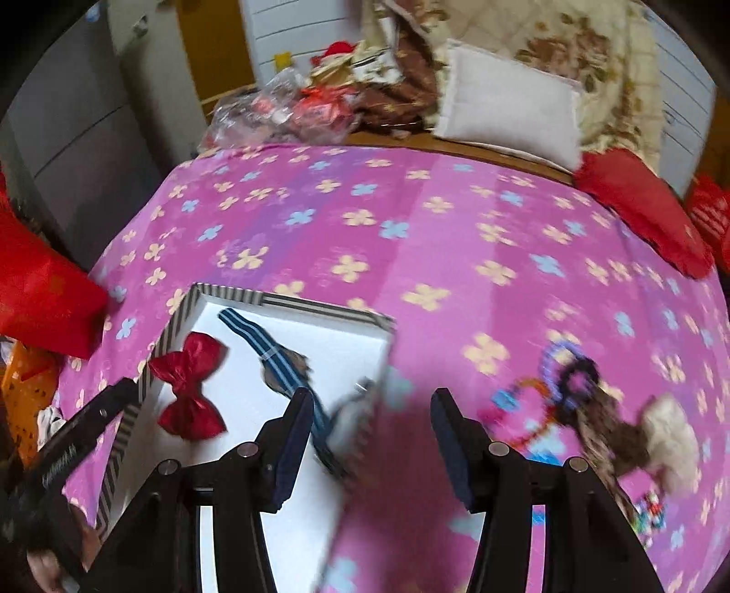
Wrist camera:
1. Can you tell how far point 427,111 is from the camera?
22.1 in.
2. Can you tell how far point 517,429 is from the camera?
7.9 in.
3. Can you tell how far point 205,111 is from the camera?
32.5 in.
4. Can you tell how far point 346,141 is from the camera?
21.8 in.
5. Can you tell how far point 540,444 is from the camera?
7.5 in.
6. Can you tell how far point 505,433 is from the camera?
7.9 in.
